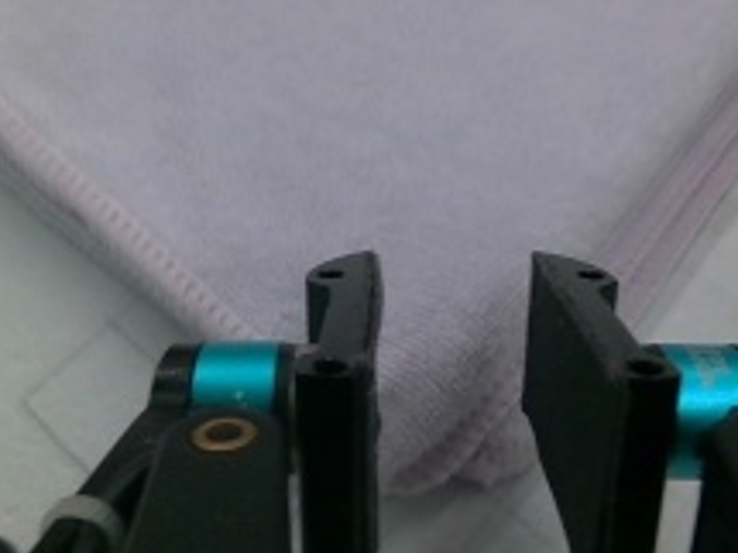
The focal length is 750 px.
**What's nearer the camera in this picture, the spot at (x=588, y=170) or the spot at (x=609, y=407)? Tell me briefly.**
The spot at (x=609, y=407) sits closer.

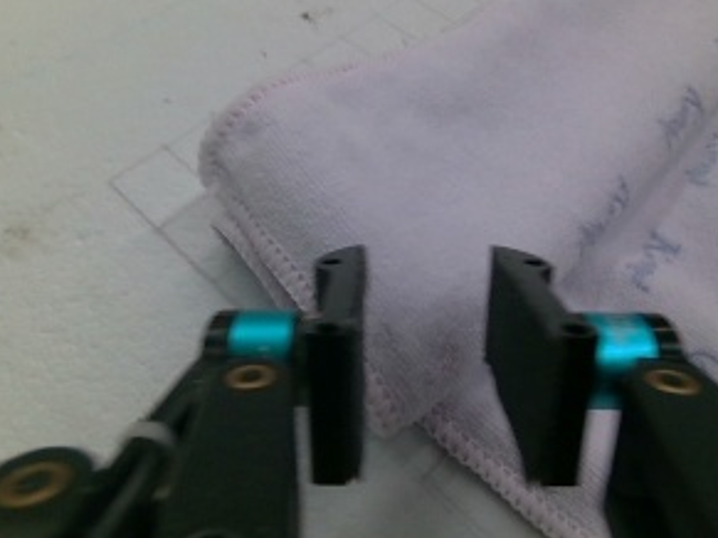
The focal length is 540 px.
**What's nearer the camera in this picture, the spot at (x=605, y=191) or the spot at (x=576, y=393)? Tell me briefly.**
The spot at (x=576, y=393) sits closer.

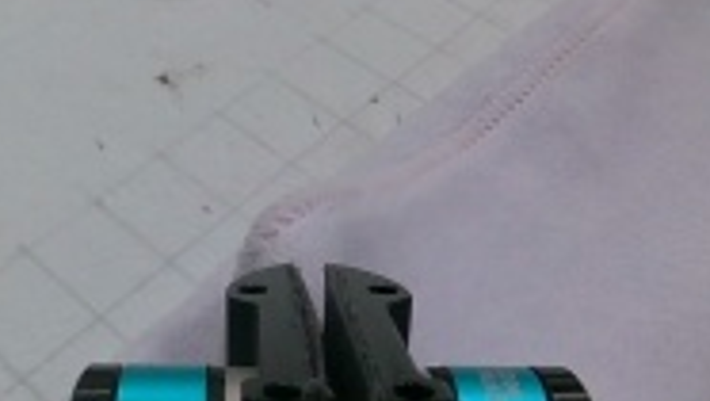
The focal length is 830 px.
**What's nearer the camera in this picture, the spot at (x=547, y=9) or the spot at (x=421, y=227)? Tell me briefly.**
The spot at (x=421, y=227) sits closer.

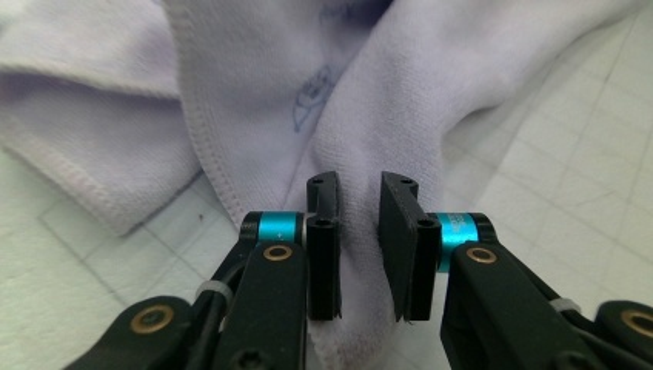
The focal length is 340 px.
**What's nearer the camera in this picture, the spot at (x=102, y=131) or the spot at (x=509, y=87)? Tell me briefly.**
The spot at (x=102, y=131) sits closer.

